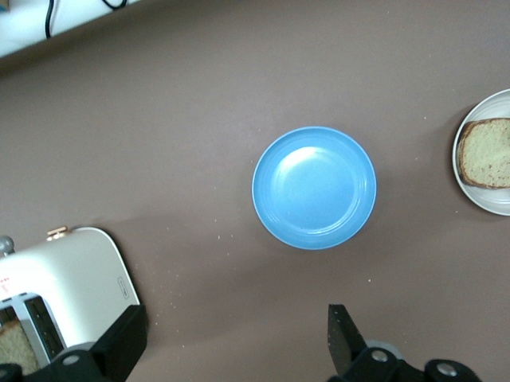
- If this image is rotated 90 degrees counterclockwise, would the toaster end up above or below the gripper?
(1) above (2) below
- 2
- Would packing the toaster away shrink the tally of items right of the gripper in the camera's view?
(1) yes (2) no
- 2
